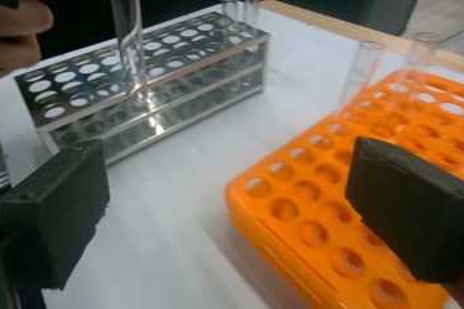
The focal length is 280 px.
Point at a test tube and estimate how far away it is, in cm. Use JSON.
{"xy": [369, 48], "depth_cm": 18.1}
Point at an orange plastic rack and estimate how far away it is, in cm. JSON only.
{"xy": [293, 215], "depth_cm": 17.4}
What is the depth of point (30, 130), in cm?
32.8
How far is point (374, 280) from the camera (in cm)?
14.2
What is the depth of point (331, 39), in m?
0.443
